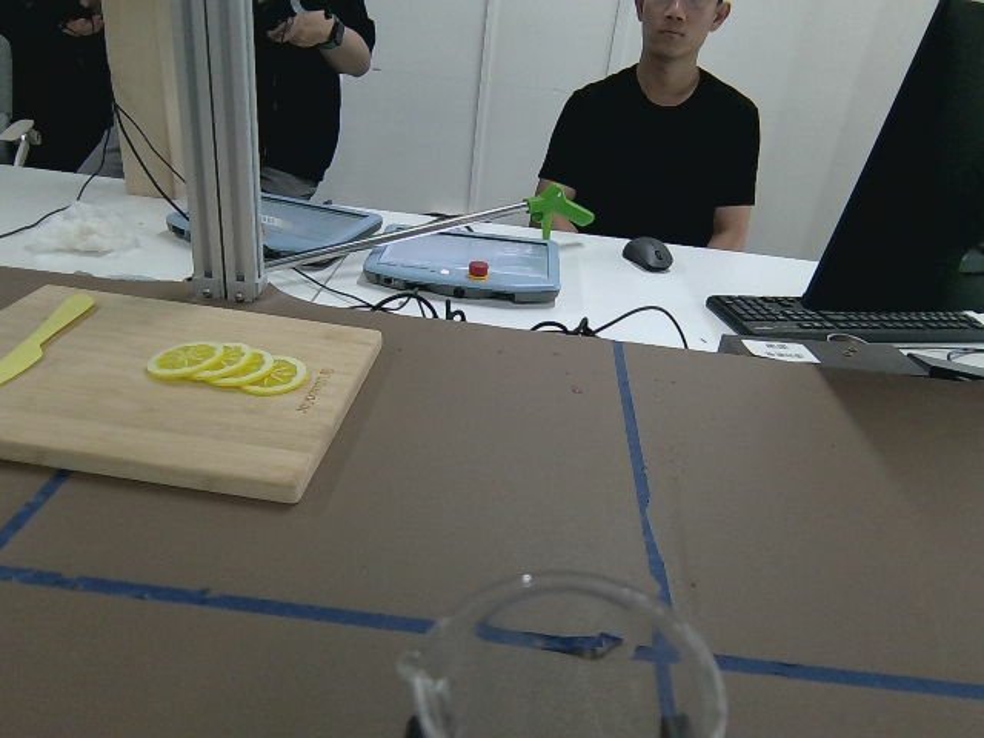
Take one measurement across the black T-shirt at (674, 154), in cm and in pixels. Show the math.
Actual size ≈ 46.7 cm
Opposite edges: (551, 141), (757, 164)
Size in pixels = √((757 − 551)² + (164 − 141)²) = 207 px
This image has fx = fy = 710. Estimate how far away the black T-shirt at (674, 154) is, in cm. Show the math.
Distance = focal length × actual size ÷ size in pixels = 710 × 46.7 ÷ 207 = 160.2 cm
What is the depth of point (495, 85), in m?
2.433
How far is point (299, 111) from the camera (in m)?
1.593
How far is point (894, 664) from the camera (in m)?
0.408
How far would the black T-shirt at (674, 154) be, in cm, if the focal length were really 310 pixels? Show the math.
Distance = focal length × actual size ÷ size in pixels = 310 × 46.7 ÷ 207 = 69.9 cm
